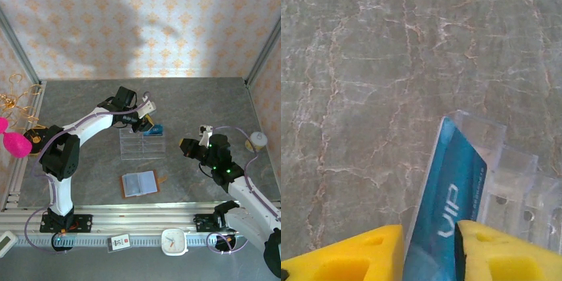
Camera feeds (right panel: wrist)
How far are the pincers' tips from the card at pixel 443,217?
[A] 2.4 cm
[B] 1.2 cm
[A] 2.4 cm
